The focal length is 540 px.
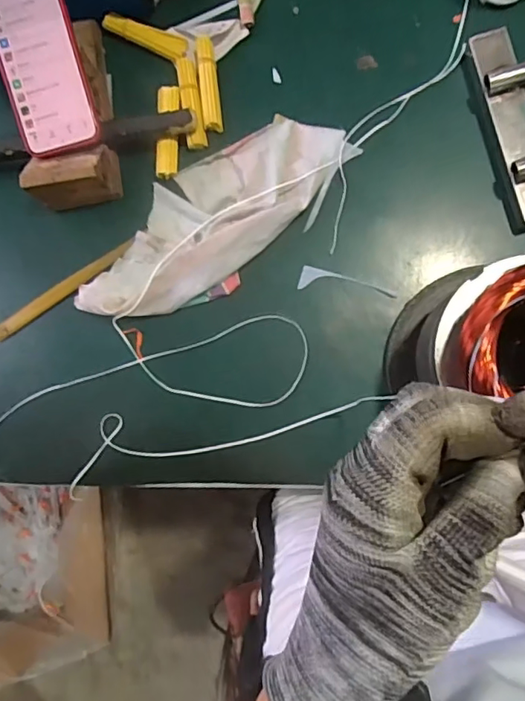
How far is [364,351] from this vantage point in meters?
0.552

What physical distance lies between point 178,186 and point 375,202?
0.691ft

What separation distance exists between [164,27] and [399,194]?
1.056ft

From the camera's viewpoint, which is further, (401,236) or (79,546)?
(79,546)

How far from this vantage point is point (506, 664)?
0.265 metres

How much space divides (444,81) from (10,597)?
114.9 cm

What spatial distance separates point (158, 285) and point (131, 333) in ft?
0.198

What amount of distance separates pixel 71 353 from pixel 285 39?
411 millimetres

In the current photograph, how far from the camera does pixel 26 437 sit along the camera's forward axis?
59.5 cm

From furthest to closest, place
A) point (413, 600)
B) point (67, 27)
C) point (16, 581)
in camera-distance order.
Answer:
point (16, 581) > point (67, 27) > point (413, 600)

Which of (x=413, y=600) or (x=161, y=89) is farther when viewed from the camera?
(x=161, y=89)

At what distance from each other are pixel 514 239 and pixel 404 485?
0.434 metres

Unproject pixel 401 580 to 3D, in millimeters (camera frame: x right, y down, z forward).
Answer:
(49, 81, 190)

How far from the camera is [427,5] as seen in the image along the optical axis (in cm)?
57.1

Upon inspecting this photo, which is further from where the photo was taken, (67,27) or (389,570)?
(67,27)

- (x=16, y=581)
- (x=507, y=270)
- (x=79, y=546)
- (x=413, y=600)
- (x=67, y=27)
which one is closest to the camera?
(x=413, y=600)

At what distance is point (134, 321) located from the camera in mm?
577

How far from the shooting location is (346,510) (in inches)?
7.73

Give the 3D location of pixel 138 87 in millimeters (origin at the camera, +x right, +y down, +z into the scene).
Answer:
(-136, -288, 594)

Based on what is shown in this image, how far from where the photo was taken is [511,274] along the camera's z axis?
40.4cm

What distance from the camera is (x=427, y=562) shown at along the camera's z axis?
0.190 meters

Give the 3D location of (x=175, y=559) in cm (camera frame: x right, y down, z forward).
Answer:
(-20.5, 49.0, 127.4)

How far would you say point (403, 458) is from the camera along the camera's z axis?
18.9 centimetres
